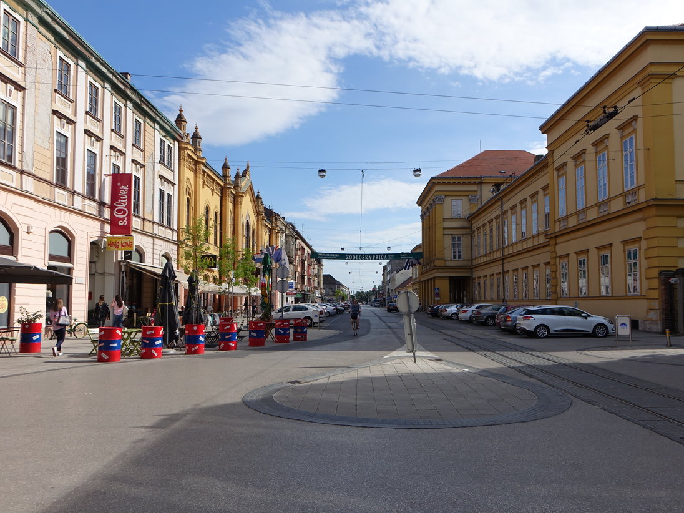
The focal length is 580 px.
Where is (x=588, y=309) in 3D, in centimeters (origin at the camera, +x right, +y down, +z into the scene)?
(1366, 292, 3164)

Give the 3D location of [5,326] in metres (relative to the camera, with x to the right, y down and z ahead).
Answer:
(-11.31, 2.34, 19.48)

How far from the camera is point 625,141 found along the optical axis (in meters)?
27.5

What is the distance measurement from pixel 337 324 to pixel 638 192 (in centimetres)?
2221

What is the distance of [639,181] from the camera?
26.0 meters

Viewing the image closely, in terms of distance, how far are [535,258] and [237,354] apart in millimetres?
30495

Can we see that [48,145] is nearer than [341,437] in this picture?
No

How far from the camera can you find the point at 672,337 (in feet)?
74.9

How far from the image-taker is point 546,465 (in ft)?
18.2

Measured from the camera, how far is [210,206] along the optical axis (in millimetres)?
45221

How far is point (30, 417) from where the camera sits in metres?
7.72

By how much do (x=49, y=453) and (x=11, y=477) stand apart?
77 centimetres

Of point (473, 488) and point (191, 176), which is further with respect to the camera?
point (191, 176)

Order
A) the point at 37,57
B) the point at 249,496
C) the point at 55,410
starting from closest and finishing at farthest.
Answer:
the point at 249,496
the point at 55,410
the point at 37,57

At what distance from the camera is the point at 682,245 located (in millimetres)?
24844

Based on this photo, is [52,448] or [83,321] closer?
[52,448]

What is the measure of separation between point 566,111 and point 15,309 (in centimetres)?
3054

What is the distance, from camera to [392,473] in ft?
17.4

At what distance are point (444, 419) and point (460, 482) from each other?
9.02 feet

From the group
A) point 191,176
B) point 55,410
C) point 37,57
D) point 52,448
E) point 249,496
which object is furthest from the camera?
point 191,176

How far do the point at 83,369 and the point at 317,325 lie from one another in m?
24.0

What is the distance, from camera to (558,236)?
36.7 meters

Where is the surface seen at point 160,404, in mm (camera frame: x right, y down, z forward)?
(-2762, 2250, 8782)
